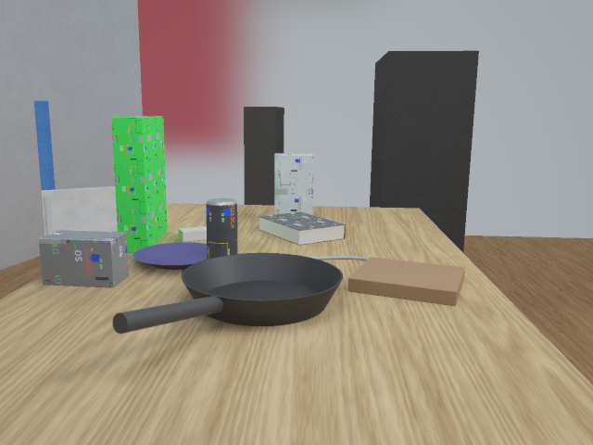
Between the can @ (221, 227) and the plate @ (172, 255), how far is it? 205 mm.
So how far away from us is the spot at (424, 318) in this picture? 766 mm.
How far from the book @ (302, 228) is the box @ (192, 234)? 243 mm.
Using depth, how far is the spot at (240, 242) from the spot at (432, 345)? 596 mm.
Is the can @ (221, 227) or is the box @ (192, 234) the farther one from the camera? The box.
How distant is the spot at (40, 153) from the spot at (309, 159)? 1757 mm.
